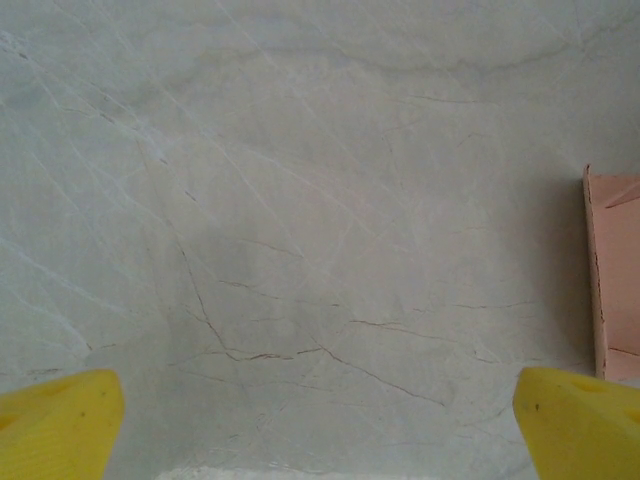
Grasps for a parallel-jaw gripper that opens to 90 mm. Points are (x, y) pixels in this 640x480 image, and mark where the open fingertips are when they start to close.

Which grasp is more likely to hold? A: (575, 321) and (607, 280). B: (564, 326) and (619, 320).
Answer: B

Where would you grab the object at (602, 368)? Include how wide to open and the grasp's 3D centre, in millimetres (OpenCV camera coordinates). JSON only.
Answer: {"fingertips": [[568, 303], [614, 298]], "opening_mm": 27, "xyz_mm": [131, 28, 183]}

